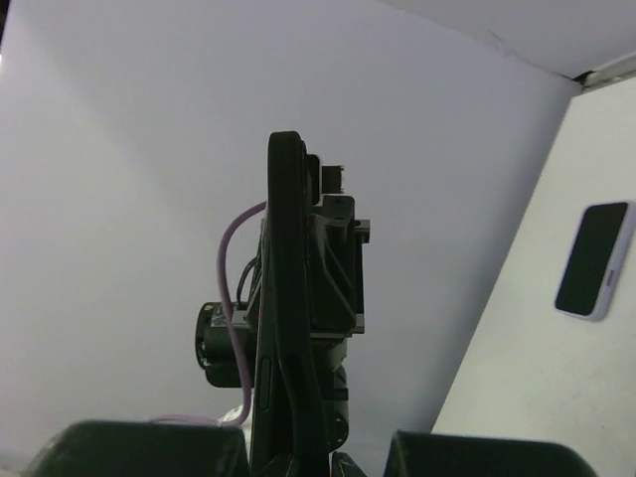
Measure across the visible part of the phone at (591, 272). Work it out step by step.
Actual span: about 13.1 cm
Edge pixels: (577, 316), (615, 203)
Span in the image = sqrt((615 - 577)^2 + (316 - 203)^2) = 119 px
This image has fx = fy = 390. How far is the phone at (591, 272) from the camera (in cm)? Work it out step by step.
Depth = focal length * actual span / span in the image = 390 * 13.1 / 119 = 42.9 cm
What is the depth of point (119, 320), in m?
0.60
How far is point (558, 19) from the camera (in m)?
0.51
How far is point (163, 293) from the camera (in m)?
0.60
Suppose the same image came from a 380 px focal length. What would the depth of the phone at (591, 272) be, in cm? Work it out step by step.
Depth = focal length * actual span / span in the image = 380 * 13.1 / 119 = 41.8 cm
